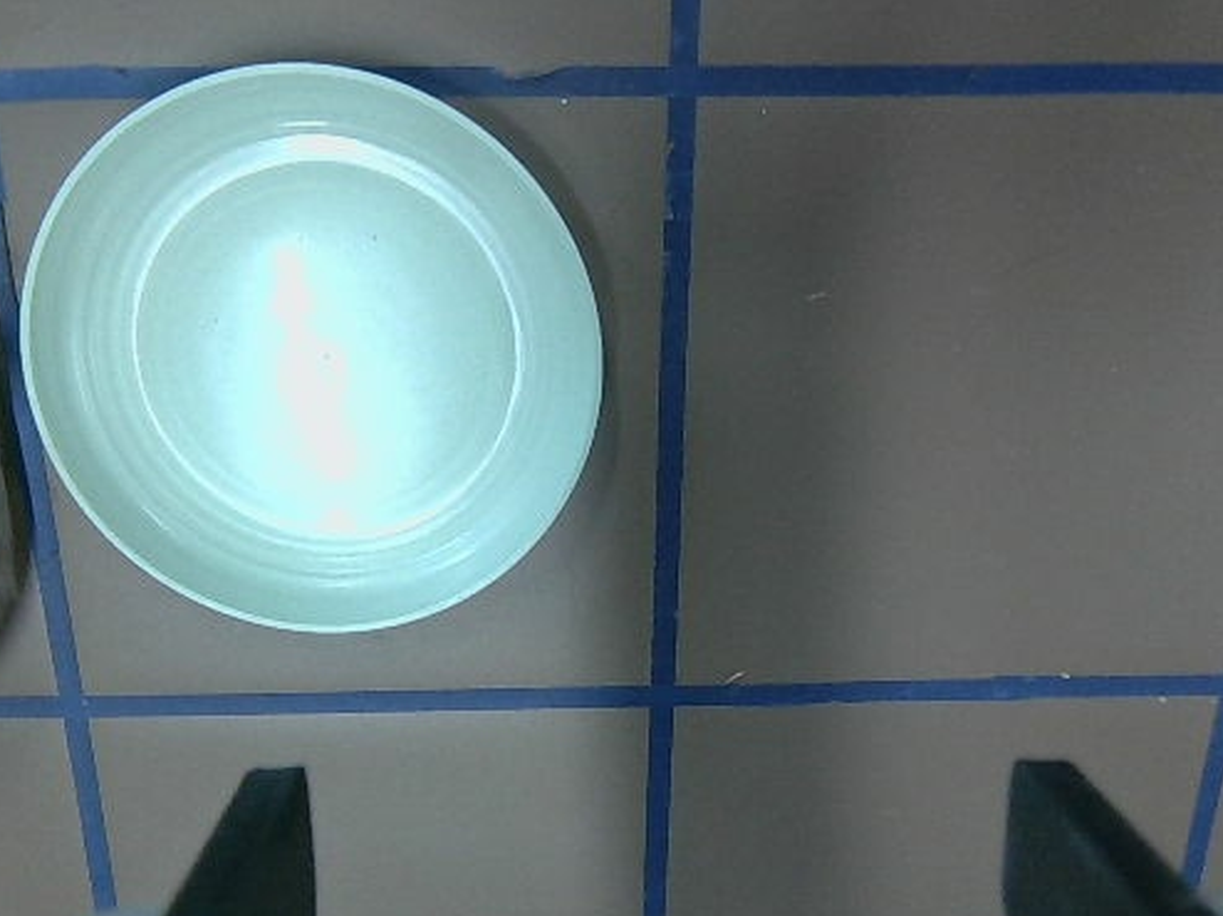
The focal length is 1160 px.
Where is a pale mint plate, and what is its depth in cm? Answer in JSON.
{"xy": [310, 318], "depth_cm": 41.0}
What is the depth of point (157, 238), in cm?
39.5
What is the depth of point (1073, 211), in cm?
41.2
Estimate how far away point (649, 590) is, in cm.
45.9
